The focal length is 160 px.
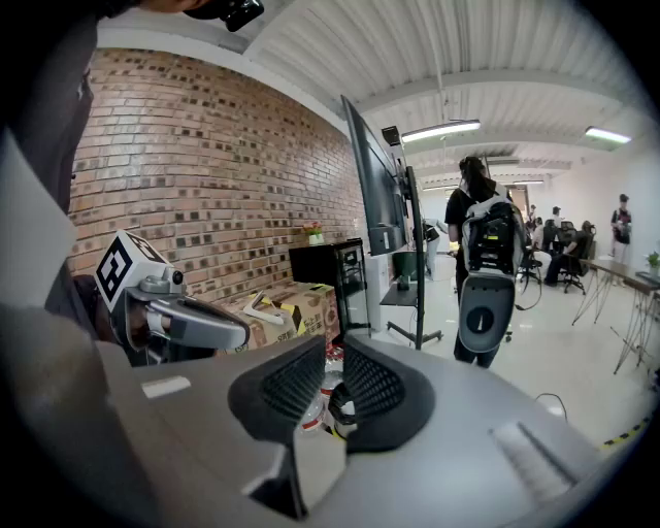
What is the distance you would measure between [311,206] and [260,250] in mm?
610

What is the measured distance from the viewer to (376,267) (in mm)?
1943

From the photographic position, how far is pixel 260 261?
93.8 centimetres

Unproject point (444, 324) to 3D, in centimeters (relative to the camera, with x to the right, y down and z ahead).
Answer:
(170.8, 97.3, 195.8)

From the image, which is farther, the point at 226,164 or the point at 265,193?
the point at 265,193

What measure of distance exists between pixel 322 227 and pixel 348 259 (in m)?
0.484

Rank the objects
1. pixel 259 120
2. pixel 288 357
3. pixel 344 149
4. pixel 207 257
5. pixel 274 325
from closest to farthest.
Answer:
pixel 288 357 → pixel 274 325 → pixel 207 257 → pixel 259 120 → pixel 344 149

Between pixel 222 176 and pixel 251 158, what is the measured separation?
0.248 meters

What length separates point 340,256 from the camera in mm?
1003

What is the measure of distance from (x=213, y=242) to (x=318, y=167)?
1143 mm

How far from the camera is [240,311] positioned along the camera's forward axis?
638mm

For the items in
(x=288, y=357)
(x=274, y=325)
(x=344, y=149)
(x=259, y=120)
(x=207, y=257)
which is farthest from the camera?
(x=344, y=149)

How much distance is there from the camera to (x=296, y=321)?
2.148 feet

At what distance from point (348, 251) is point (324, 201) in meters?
0.639

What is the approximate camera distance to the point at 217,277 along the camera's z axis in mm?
725

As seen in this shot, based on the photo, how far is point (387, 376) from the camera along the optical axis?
0.206 feet

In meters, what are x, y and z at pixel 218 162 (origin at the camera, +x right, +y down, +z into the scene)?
(-0.644, -0.555, 0.692)

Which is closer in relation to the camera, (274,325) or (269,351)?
(269,351)

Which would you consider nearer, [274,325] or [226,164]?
[274,325]

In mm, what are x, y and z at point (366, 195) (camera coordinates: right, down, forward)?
(133, -243, 559)

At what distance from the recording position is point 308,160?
1272mm

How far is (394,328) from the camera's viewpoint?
6.643ft

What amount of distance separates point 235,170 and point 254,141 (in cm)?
28.0
